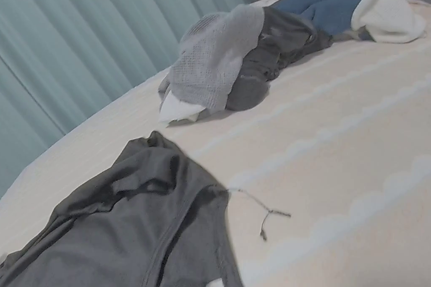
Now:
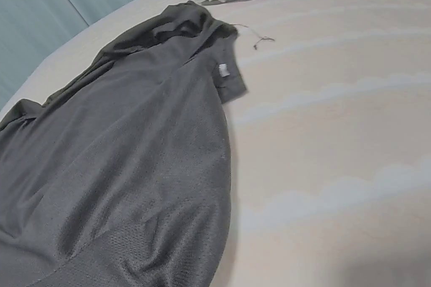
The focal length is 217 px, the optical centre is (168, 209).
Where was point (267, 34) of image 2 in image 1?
[275, 202]
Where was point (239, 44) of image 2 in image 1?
[234, 220]
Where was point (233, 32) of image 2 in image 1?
[222, 194]
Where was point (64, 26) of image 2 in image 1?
[41, 135]
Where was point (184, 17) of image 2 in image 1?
[149, 171]
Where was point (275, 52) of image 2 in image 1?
[298, 248]
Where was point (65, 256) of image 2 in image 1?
out of view
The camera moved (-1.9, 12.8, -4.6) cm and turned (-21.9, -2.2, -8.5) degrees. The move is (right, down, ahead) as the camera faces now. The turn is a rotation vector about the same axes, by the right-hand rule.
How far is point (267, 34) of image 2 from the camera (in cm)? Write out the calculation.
Same point in image 1: (275, 202)
Lens distortion: too large to triangulate
Depth ≈ 17.2 cm
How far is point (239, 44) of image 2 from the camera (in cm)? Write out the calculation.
Same point in image 1: (234, 220)
Lens distortion: too large to triangulate
Depth ≈ 18.1 cm
